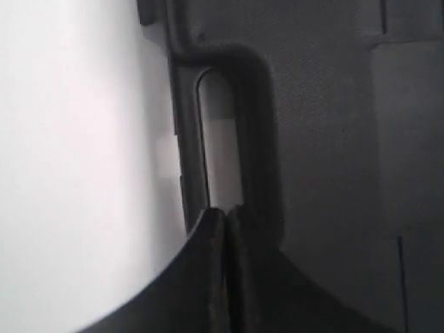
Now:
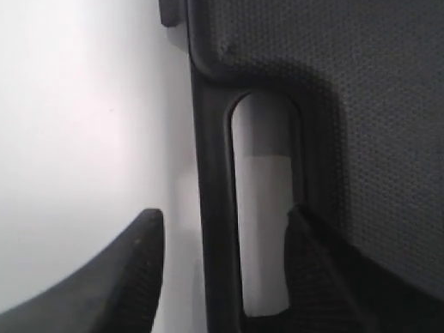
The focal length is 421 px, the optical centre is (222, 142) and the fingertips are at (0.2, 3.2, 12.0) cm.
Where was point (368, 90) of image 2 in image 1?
[286, 61]
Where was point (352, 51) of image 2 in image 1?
[276, 35]
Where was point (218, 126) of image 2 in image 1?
[190, 96]
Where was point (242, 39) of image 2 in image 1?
[208, 27]
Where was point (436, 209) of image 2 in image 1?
[327, 135]
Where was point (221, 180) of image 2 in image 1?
[194, 139]
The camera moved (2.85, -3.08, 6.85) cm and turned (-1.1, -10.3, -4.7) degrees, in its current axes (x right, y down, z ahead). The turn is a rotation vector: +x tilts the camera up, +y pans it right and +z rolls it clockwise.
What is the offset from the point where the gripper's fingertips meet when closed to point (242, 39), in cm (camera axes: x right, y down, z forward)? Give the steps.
Match in image 1: (208, 27)
Lens distortion: small
Without the rotation = (208, 27) rotated by (1.1, 10.3, 4.7) degrees = (294, 19)
Parallax in x = 294 - 242 = 52 px
Pixels from centre = 294 - 222 = 72 px
Depth = (focal length * move right - pixels from centre * move ahead) / parallax = (421 * 2.85 - 72 * 6.85) / 52 = (1199.85 - 493.2) / 52 = 706.65 / 52 = 13.6 cm
Right of the camera = (x - centre x) * depth / focal length = (242 - 222) * 13.6 / 421 = 0.6 cm
Down from the camera = (y - centre y) * depth / focal length = (39 - 142) * 13.6 / 421 = -3.3 cm
From the fingertips = (right, down, depth) - fingertips = (0.6, -3.3, 13.6) - (0.2, 3.2, 12.0) = (0.4, -6.5, 1.6) cm
Between the fingers? no
